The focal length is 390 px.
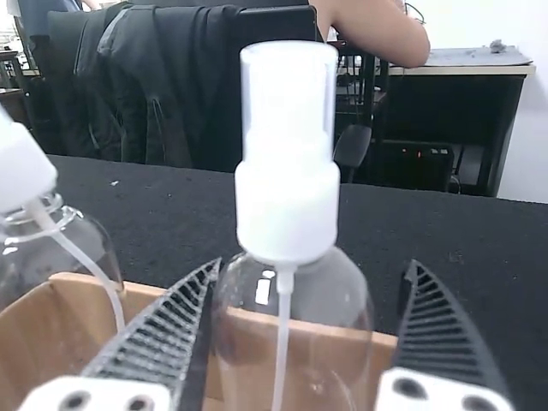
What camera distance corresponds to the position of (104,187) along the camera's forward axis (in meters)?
0.348

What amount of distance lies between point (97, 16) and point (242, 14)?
20.8cm

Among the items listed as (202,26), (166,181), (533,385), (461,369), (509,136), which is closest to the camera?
(461,369)

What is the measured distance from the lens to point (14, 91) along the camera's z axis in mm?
1704

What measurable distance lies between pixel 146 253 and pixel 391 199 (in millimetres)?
189

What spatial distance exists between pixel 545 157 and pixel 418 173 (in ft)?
1.499

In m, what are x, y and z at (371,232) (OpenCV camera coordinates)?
(0.071, 0.021, 0.271)

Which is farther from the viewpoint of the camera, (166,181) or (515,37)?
(515,37)

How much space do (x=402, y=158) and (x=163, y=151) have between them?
118.2cm

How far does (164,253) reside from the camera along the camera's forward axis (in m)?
0.252

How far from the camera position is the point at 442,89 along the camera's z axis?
1440mm

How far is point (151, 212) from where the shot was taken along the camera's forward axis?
29.8 centimetres

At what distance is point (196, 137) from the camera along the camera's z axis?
1.935ft

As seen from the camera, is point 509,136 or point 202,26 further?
point 509,136

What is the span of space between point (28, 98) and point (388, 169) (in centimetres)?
155.2

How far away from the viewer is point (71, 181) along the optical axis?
36.6 centimetres

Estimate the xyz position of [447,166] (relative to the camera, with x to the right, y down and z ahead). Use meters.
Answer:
(0.687, -0.138, 1.505)

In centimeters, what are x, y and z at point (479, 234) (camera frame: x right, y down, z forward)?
(14.1, 2.1, 26.2)

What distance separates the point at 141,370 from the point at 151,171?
31.2cm

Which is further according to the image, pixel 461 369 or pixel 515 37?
pixel 515 37

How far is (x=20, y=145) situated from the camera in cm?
10.7

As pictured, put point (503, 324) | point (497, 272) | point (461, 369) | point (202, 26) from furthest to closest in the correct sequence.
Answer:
1. point (202, 26)
2. point (497, 272)
3. point (503, 324)
4. point (461, 369)

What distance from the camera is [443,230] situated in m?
0.268
